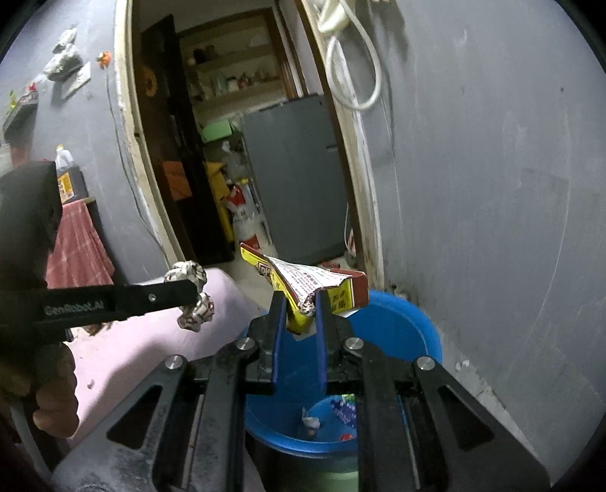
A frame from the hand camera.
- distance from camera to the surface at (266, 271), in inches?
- 6.1 inches.
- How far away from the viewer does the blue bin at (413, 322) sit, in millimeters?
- 271 millimeters.
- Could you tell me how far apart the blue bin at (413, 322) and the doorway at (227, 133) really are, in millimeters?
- 1774 millimeters.
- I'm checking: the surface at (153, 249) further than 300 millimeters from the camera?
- Yes.
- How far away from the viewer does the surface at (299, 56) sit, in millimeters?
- 1357 millimeters.
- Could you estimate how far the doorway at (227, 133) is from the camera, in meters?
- 1.601 meters.
